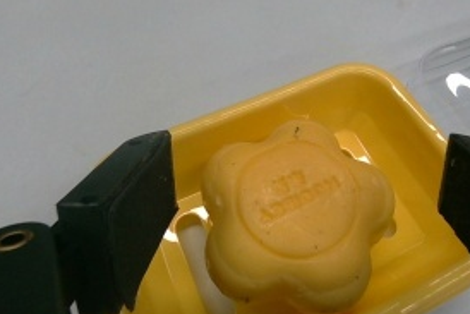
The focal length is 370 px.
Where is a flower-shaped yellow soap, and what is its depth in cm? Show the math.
Location: (297, 213)
Edge pixels: (298, 120), (298, 307)
Apparent size = 307 - 120 = 187 px
Physical size ~ 5.9 cm
Distance = focal length * physical size / apparent size = 370 * 5.9 / 187 = 11.7 cm
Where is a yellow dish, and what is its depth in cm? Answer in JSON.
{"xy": [374, 103], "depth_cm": 15.8}
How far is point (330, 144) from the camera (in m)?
0.126
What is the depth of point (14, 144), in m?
0.174
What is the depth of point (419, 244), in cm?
14.4
